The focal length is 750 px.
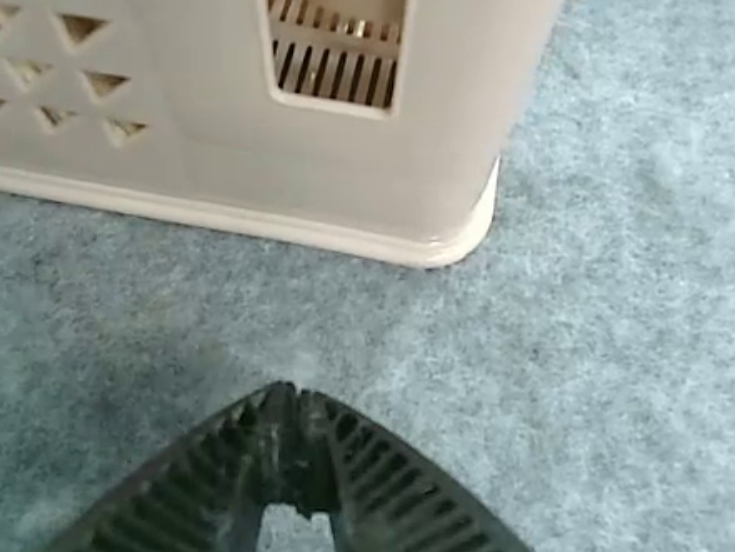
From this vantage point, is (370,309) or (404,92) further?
(370,309)

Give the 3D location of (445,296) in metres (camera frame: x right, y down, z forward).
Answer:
(0.019, 0.005, 0.185)

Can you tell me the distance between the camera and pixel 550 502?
0.542 ft

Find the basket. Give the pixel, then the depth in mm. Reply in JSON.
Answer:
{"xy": [180, 60], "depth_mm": 135}

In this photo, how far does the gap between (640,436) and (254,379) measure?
89 mm

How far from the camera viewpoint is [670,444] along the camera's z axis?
0.564 feet

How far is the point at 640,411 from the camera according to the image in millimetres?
175

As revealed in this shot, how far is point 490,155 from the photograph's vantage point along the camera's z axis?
0.155m

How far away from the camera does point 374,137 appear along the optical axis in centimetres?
14.5

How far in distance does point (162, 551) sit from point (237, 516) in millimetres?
12

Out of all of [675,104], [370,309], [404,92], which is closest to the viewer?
[404,92]

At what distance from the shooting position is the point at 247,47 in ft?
0.419

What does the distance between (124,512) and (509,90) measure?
0.092 meters

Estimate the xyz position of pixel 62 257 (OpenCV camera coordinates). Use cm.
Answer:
(-7.5, -0.5, 18.4)

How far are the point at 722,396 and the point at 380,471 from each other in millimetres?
107

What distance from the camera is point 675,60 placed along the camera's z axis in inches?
8.70

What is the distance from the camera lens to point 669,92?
21.6 centimetres

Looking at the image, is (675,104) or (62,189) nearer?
(62,189)
